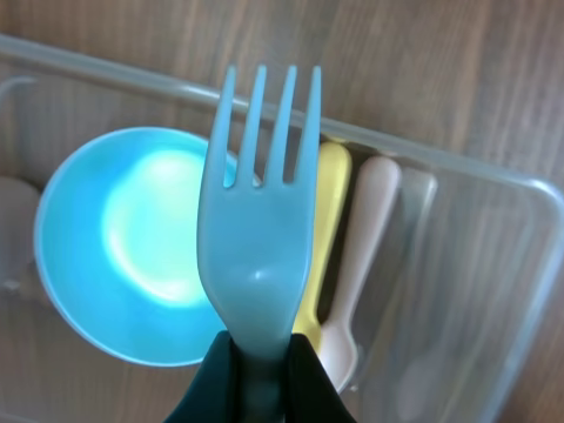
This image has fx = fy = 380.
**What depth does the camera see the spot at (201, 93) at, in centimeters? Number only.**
22.4

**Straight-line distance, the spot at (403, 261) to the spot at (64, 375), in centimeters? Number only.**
26.3

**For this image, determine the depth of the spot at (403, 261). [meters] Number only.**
0.243

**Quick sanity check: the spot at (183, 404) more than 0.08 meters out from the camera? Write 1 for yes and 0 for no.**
0

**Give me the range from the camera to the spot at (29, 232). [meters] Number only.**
0.224

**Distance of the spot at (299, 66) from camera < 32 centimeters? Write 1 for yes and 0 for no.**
1

